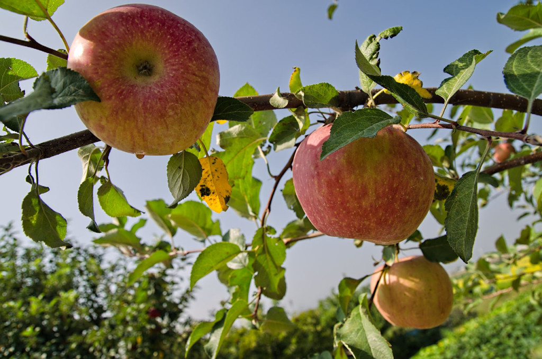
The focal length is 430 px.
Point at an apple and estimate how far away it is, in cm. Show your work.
Pixel: (145, 79)
Opposite edges: (102, 12), (188, 146)
Size in pixels = √((188 - 102)² + (146 - 12)²) = 159 px
Real size ≈ 8.5 cm
Distance from the camera = focal length · real size / size in pixels = 430 · 8.5 / 159 = 23.0 cm
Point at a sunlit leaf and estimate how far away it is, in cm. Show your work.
Pixel: (355, 128)
Opposite edges: (322, 145), (398, 117)
Size in pixels = √((398 - 322)² + (145 - 117)²) = 81 px
Real size ≈ 4.2 cm
Distance from the camera = focal length · real size / size in pixels = 430 · 4.2 / 81 = 22.3 cm
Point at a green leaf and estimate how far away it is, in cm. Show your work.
Pixel: (463, 215)
Opposite edges: (463, 261), (467, 172)
Size in pixels = √((467 - 463)² + (261 - 172)²) = 89 px
Real size ≈ 5.1 cm
Distance from the camera = focal length · real size / size in pixels = 430 · 5.1 / 89 = 24.6 cm
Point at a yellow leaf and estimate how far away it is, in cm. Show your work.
Pixel: (214, 184)
Opposite edges: (209, 156), (218, 212)
Size in pixels = √((218 - 209)² + (212 - 156)²) = 57 px
Real size ≈ 4.4 cm
Distance from the camera = focal length · real size / size in pixels = 430 · 4.4 / 57 = 33.2 cm
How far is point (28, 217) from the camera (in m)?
0.260
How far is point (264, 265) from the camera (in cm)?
41.7
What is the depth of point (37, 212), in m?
0.262
